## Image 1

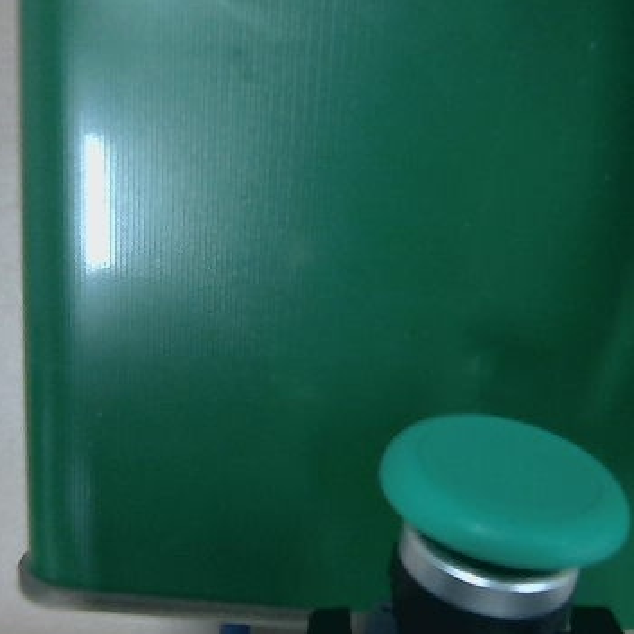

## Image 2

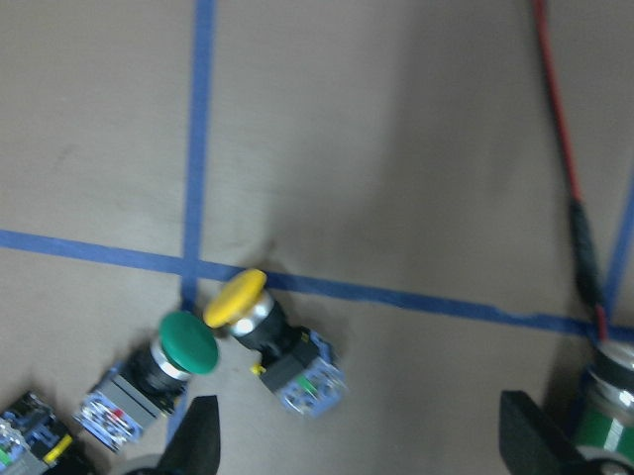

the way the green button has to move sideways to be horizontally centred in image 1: left.
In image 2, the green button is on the left.
